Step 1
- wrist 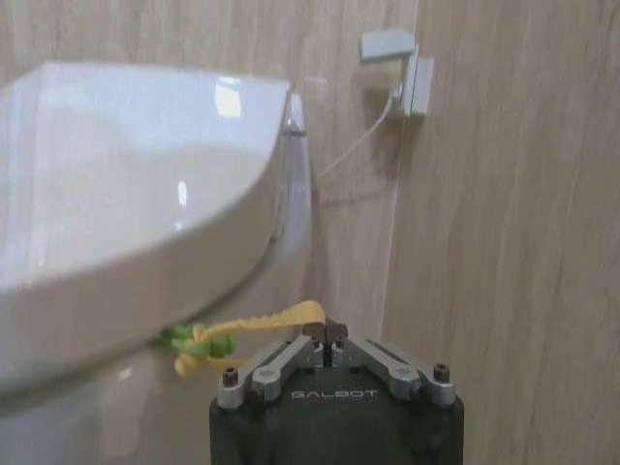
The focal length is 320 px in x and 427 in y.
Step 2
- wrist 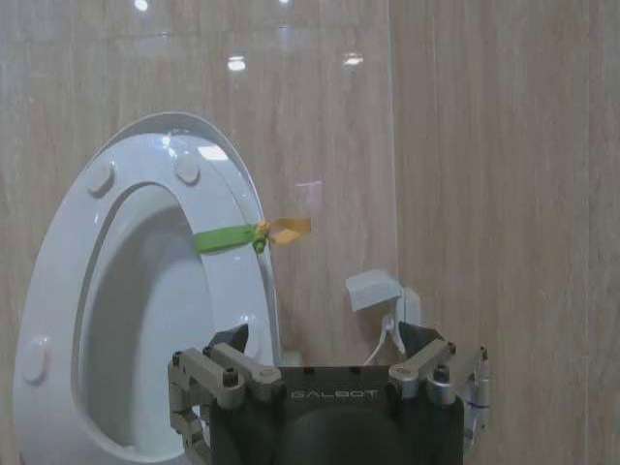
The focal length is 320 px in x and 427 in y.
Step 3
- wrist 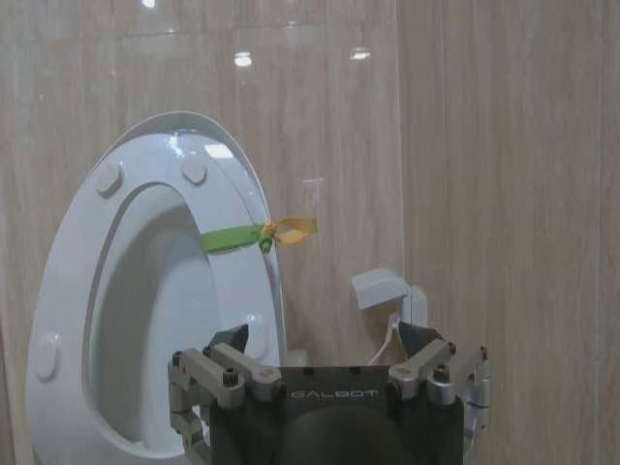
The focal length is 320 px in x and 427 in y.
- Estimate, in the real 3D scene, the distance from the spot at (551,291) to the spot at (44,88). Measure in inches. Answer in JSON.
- {"result_in": 41.5}
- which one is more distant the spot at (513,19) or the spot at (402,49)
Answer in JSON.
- {"result": "spot at (402,49)"}
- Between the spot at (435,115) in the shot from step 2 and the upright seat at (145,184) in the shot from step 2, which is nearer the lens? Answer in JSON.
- {"result": "upright seat at (145,184) in the shot from step 2"}
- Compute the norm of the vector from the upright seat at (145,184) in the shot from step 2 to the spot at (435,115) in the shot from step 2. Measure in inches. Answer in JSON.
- {"result_in": 21.4}
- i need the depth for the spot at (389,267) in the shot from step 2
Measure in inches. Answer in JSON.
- {"result_in": 29.5}
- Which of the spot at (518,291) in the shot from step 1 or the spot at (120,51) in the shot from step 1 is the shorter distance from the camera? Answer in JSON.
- {"result": "spot at (518,291) in the shot from step 1"}
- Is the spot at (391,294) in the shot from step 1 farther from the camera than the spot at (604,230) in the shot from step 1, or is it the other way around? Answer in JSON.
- {"result": "spot at (391,294) in the shot from step 1"}
